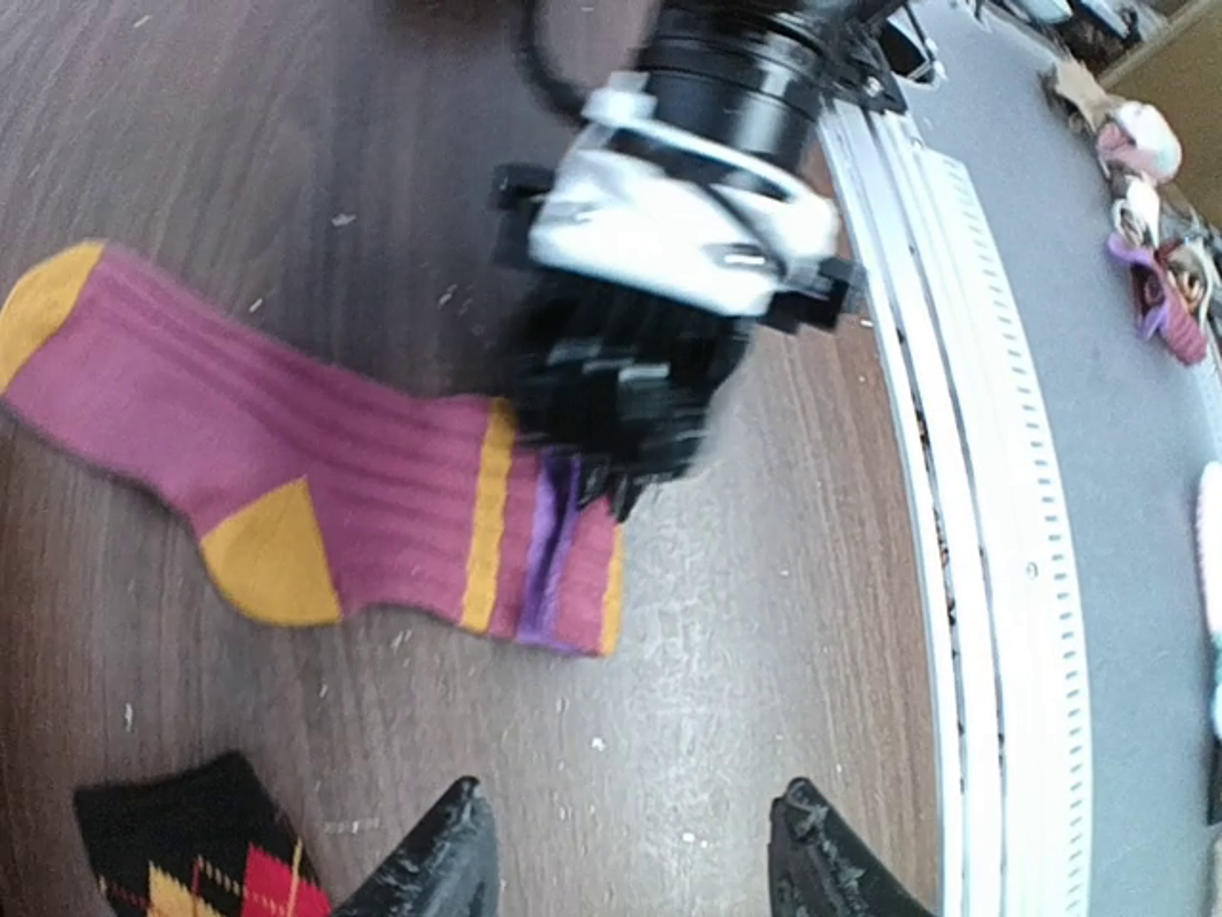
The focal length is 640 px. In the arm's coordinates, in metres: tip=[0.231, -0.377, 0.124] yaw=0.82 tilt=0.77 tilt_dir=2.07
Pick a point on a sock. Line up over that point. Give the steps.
Sock: pixel (337, 495)
Spot straight below the gripper: (530, 736)
Offset right in the image ≈ -0.069 m
Offset up in the image ≈ 0.075 m
Image right, in the arm's axes = (cos(yaw), sin(yaw)) = (cos(0.82), sin(0.82)) = (0.682, 0.731)
Image up, in the arm's axes = (-sin(yaw), cos(yaw)) = (-0.731, 0.682)
Move = offset right * image right + offset up * image up = -0.069 * (0.682, 0.731) + 0.075 * (-0.731, 0.682) = (-0.102, 0.001) m
Target = tip + move = (0.231, -0.377) + (-0.102, 0.001) = (0.129, -0.376) m
Length of the move = sqrt((-0.102)^2 + 0.001^2) = 0.102 m
Lined up already (within 0.02 m)? 0.102 >= 0.02, so no
